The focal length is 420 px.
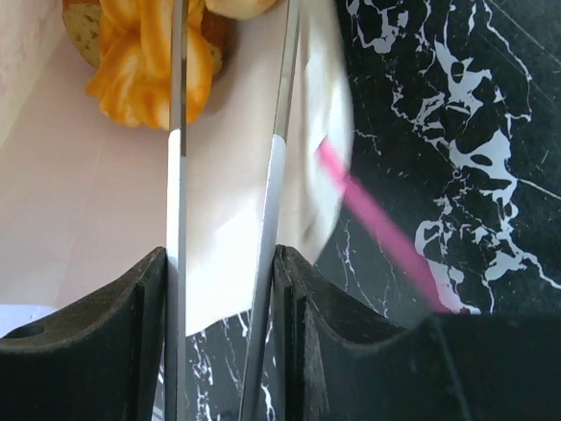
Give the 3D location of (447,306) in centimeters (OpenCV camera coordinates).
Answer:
(8.7, 5.0, 22.7)

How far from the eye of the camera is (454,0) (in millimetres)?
197

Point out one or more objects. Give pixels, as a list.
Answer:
- bag (29, 205)

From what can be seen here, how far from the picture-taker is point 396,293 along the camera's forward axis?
0.250 metres

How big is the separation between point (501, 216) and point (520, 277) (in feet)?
0.093

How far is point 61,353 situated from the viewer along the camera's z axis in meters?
0.060

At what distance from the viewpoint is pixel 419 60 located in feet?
0.706

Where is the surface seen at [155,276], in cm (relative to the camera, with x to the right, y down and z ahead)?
(-3.8, 2.0, 12.4)

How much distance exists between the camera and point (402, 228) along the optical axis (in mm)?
238

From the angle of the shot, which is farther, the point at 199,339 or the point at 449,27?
the point at 199,339

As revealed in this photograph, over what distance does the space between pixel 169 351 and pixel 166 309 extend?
13 mm

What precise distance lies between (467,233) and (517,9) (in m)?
0.100

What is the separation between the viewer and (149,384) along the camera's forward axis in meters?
0.115

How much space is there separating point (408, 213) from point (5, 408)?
21.4 centimetres

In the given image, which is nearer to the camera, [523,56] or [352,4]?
[523,56]

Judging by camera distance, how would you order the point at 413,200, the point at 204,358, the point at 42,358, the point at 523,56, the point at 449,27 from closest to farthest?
1. the point at 42,358
2. the point at 523,56
3. the point at 449,27
4. the point at 413,200
5. the point at 204,358

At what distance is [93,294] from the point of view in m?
0.098

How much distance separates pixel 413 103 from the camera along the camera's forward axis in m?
0.221
